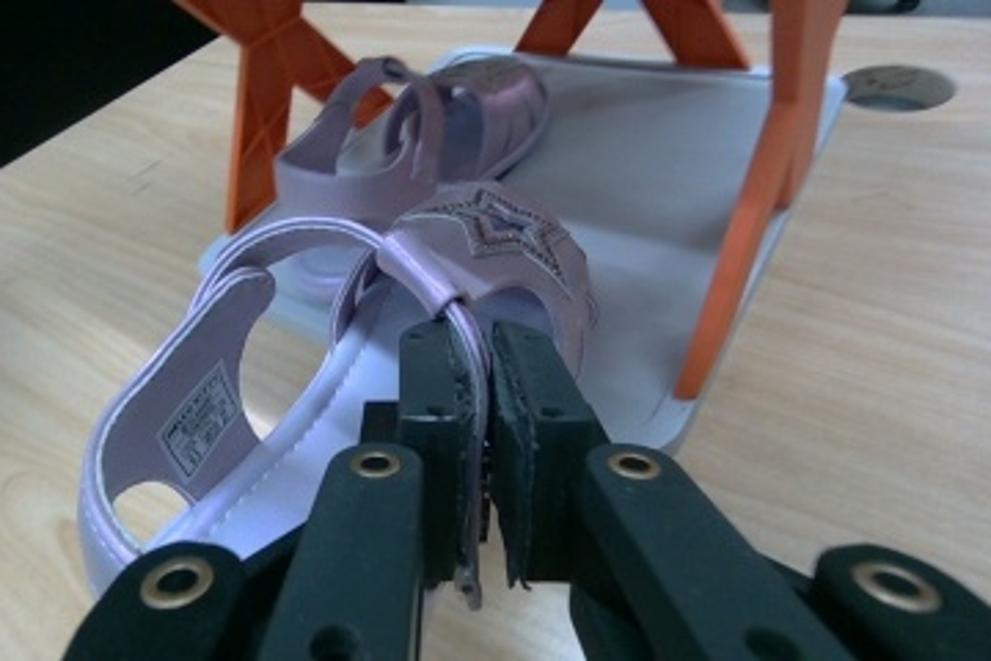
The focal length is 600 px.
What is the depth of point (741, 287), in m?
0.18
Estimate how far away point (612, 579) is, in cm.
6.5
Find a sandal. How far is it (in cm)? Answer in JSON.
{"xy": [474, 260], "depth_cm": 13.2}
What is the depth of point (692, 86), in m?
0.32
